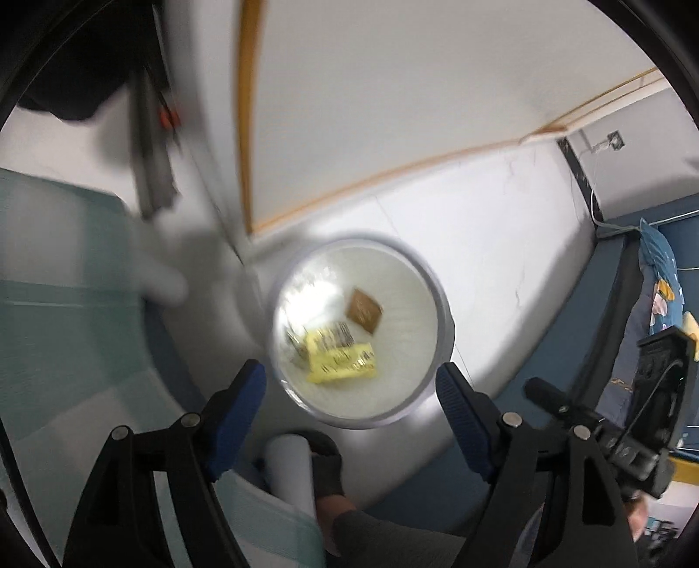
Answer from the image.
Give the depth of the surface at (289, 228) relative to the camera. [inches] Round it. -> I'd say 18in.
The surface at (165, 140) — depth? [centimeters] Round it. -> I'd estimate 40cm.
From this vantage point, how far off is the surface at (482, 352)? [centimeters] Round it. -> It's about 57cm away.
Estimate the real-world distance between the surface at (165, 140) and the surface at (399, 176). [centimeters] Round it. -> Best guess: 51cm.
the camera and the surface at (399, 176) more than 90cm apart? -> nope
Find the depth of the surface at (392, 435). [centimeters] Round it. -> About 49cm from the camera.
